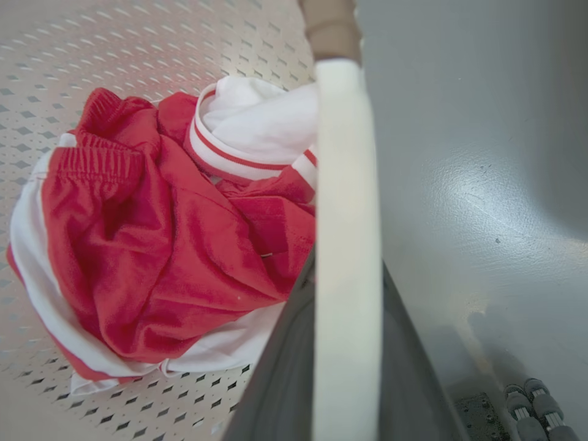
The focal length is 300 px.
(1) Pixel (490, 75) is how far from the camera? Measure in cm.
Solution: 26.4 centimetres
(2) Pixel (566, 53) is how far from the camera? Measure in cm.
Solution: 23.4 centimetres
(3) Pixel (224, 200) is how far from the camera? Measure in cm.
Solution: 17.8 centimetres
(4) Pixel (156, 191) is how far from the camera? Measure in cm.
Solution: 18.1 centimetres
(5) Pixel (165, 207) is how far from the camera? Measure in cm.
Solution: 17.9 centimetres
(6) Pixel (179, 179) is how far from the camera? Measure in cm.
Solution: 18.4 centimetres
